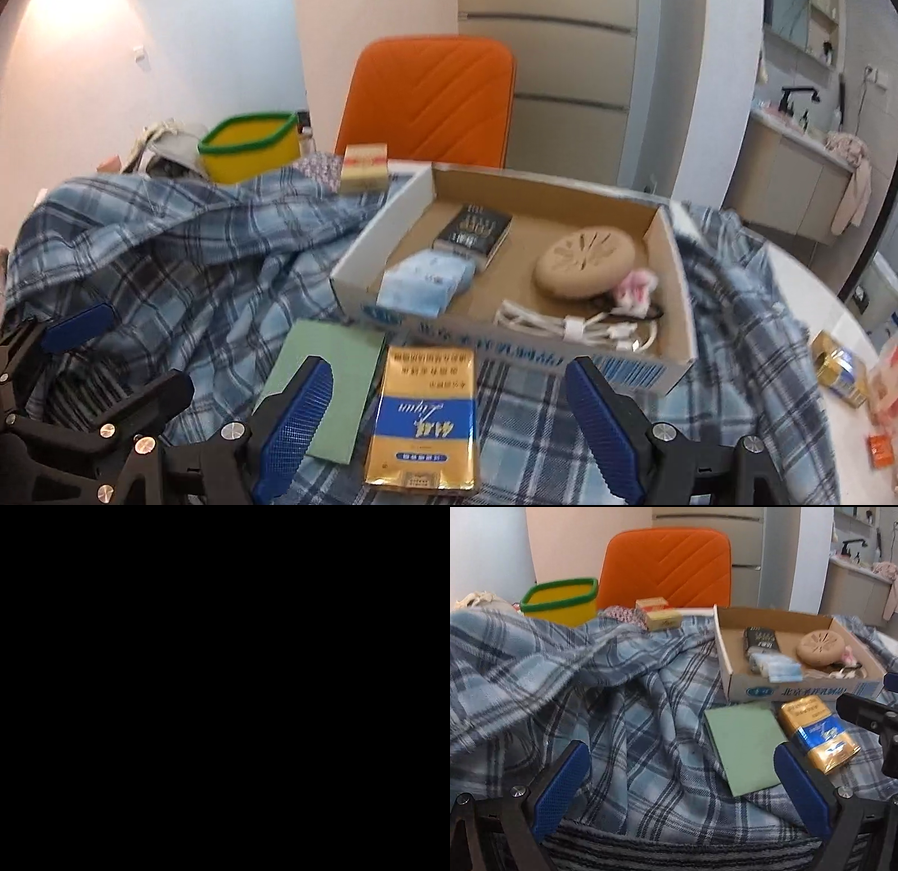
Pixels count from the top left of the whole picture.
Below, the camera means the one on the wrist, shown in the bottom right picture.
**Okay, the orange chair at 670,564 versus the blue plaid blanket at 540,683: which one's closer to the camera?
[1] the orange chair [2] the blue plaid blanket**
[2]

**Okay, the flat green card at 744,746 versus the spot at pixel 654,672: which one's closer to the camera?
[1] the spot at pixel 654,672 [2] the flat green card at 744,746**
[2]

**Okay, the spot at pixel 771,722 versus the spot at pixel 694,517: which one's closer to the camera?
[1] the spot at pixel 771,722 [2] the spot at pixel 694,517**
[1]

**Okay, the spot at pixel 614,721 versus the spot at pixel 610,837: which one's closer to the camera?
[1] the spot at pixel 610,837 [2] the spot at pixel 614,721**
[1]

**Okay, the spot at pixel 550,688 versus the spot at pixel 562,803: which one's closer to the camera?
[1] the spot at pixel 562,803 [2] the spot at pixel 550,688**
[1]

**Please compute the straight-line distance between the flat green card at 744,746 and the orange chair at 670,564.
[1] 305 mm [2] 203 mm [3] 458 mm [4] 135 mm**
[3]

